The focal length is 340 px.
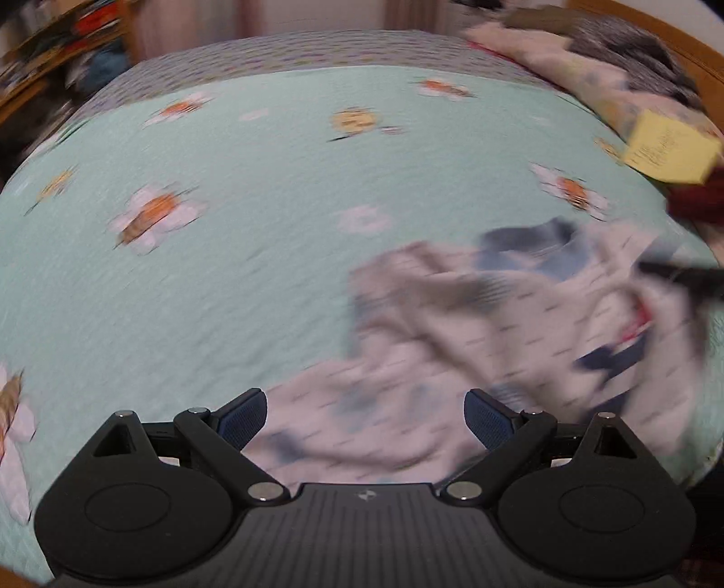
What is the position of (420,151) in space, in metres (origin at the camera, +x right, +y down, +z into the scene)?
(0.076, -0.229, 0.437)

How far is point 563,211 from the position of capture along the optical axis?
0.385 meters

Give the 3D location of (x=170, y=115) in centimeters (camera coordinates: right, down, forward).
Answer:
(-40.7, -41.2, 52.8)

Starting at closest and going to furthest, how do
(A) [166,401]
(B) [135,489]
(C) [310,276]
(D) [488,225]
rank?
1. (B) [135,489]
2. (A) [166,401]
3. (C) [310,276]
4. (D) [488,225]

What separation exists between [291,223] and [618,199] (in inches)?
20.38

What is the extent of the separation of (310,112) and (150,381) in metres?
0.494

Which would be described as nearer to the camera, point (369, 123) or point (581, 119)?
point (369, 123)

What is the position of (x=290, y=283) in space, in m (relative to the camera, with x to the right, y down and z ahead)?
(-0.067, -0.026, 0.292)

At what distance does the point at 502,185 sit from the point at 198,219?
382 millimetres

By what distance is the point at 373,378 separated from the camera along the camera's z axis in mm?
244

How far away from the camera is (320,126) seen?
1.545 ft

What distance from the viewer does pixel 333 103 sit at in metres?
0.532

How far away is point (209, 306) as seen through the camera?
27.3cm

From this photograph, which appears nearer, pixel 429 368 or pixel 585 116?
pixel 429 368

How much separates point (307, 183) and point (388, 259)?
0.185 meters

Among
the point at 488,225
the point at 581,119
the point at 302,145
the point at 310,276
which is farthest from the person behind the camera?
the point at 581,119

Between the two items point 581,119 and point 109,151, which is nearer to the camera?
point 109,151

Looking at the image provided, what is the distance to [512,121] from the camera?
1.800 ft

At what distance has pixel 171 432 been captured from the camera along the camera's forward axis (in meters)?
0.086

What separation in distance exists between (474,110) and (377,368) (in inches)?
22.69

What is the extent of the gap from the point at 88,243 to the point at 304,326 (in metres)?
0.323

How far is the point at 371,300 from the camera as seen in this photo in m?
0.252

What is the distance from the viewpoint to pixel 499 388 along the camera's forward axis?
207 millimetres
